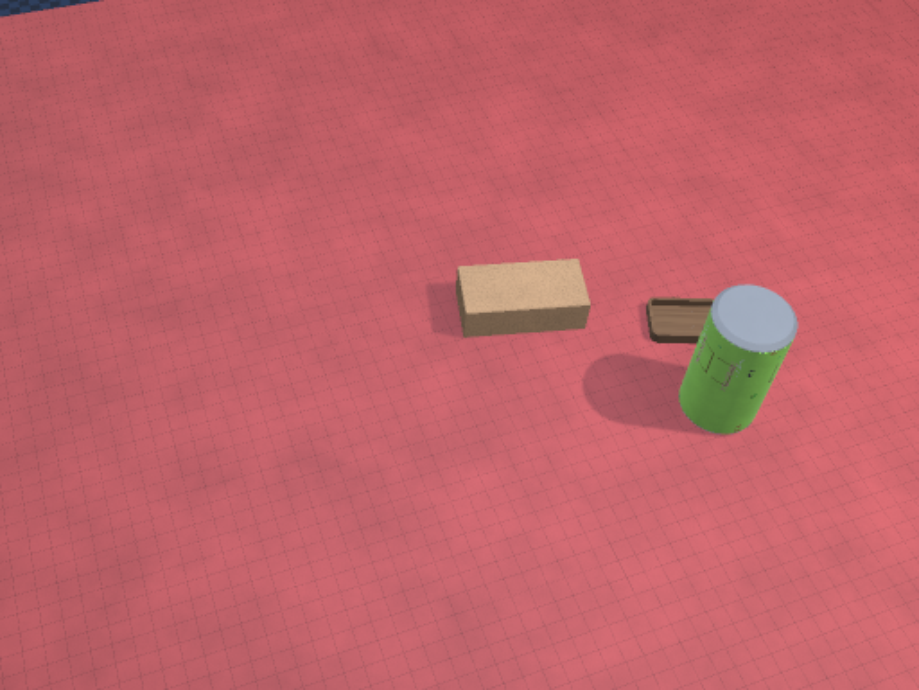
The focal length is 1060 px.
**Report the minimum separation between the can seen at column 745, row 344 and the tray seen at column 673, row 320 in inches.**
1.2

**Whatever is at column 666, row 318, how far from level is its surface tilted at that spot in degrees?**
0

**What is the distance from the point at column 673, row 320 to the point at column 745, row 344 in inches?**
6.5

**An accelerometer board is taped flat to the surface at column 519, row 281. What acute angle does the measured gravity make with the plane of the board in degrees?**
90

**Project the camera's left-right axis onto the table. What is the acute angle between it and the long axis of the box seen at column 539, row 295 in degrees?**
8

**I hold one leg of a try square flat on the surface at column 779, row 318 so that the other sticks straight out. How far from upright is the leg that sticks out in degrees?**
0

